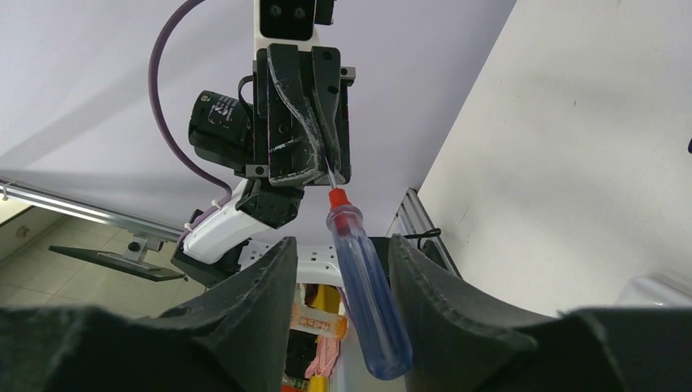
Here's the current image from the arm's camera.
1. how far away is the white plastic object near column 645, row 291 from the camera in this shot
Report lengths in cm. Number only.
26.2
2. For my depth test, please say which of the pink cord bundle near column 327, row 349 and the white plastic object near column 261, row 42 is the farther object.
pink cord bundle
